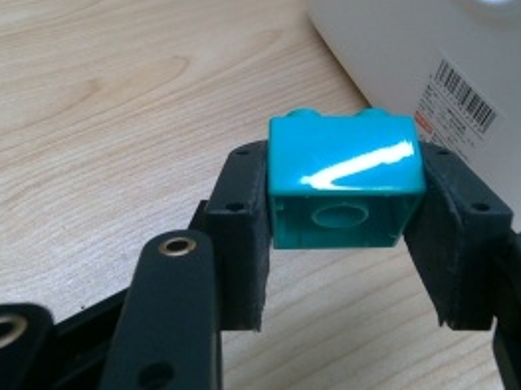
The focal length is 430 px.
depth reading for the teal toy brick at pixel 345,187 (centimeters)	8.7
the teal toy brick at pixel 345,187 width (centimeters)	3.2
